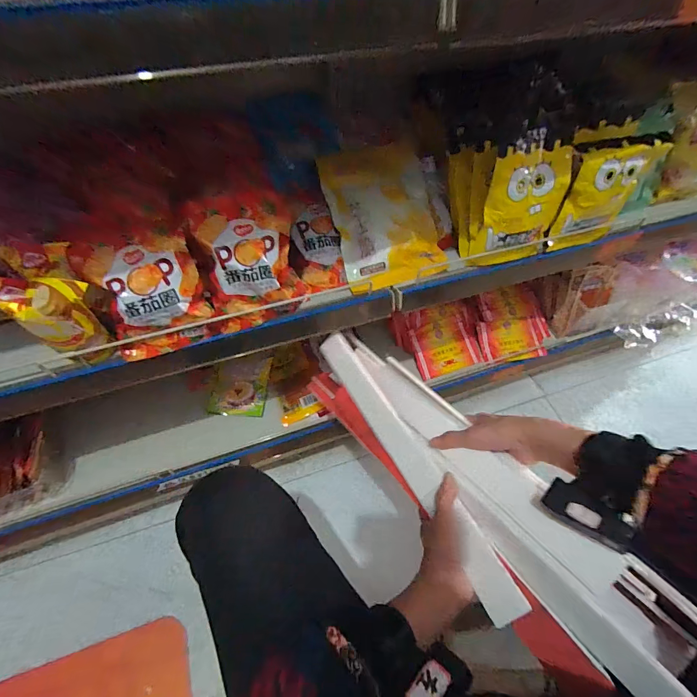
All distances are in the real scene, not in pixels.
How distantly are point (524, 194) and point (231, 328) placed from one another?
465mm

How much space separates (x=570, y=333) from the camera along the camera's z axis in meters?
0.892

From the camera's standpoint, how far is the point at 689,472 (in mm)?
271

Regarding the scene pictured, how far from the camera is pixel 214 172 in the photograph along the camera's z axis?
521 millimetres

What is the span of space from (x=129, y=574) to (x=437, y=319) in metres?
0.880

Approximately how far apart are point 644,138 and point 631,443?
47.8 centimetres

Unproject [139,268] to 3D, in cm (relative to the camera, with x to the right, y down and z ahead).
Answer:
(-24.7, -9.4, 43.1)

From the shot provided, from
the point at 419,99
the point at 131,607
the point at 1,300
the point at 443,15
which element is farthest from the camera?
the point at 131,607

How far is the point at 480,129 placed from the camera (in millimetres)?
579

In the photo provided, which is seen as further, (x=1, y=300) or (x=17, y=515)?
(x=17, y=515)

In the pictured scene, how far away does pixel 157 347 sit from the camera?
500 millimetres

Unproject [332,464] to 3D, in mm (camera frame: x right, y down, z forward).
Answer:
(-38, 276, 874)

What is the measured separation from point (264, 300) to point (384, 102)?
0.394 m

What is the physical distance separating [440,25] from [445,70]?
0.326 meters

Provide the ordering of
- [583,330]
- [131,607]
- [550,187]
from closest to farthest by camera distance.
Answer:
1. [550,187]
2. [131,607]
3. [583,330]

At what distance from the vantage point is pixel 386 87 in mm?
593

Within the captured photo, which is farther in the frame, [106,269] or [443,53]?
[443,53]

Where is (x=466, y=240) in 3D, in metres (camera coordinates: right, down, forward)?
(0.193, -0.176, 0.595)

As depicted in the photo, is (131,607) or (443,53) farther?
(131,607)

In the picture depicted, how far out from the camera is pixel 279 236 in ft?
1.551

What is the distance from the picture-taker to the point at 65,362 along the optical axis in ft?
1.606

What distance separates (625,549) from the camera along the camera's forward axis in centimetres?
31.2

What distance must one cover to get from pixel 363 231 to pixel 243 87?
0.252m
